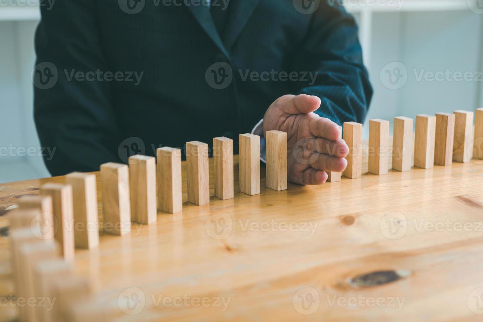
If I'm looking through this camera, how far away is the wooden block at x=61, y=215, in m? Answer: Depth: 0.641m.
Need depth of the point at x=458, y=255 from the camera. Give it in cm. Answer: I'd say 65.1cm.
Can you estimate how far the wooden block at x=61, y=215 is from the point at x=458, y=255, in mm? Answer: The distance is about 388mm.
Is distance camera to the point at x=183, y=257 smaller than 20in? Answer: no
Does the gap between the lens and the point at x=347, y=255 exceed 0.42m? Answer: yes
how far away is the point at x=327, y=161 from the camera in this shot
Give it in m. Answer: 0.829m.
